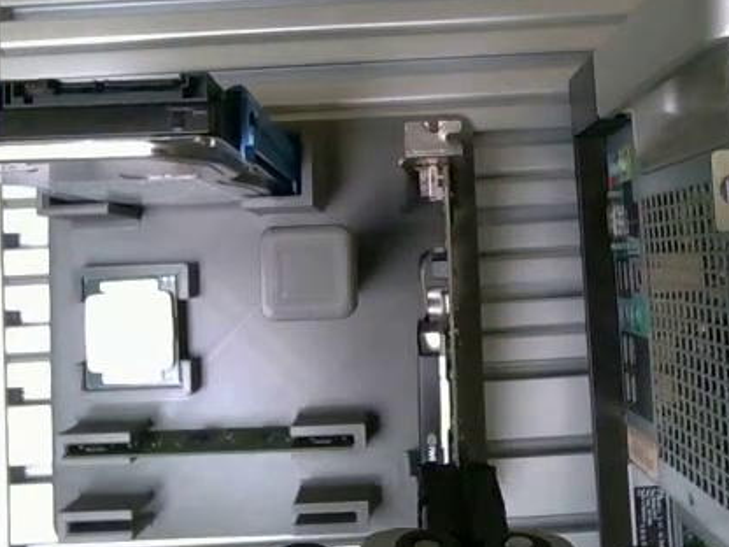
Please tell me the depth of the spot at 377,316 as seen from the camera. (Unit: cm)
Approximately 35.2 cm.
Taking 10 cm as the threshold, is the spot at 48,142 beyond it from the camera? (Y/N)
Y
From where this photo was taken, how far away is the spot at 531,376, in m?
It's roughly 0.354 m from the lens.
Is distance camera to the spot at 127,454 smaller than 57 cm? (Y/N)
Y
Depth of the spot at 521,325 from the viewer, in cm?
Somewhere near 35.4 cm.
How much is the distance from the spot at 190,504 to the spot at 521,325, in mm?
My estimate is 190 mm.
